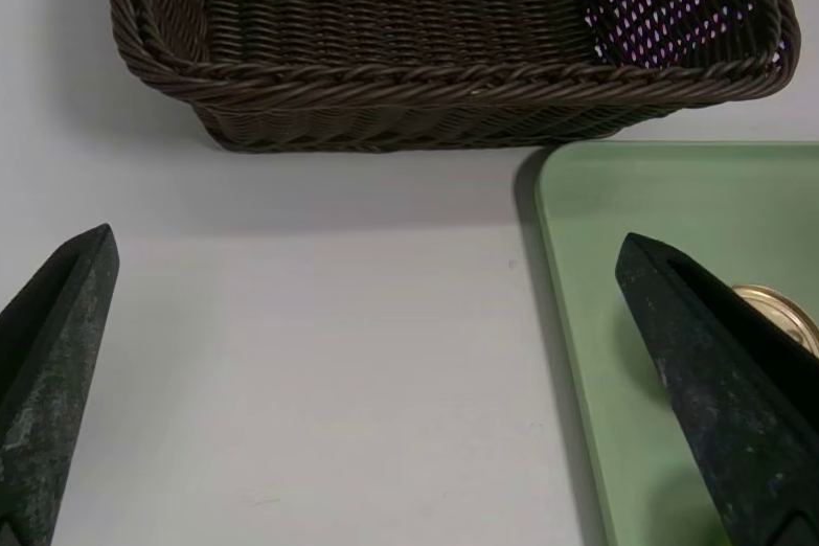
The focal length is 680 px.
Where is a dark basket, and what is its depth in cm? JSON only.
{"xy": [362, 20], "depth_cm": 39.8}
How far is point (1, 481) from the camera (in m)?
0.076
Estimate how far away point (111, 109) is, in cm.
36.4
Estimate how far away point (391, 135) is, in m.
0.347
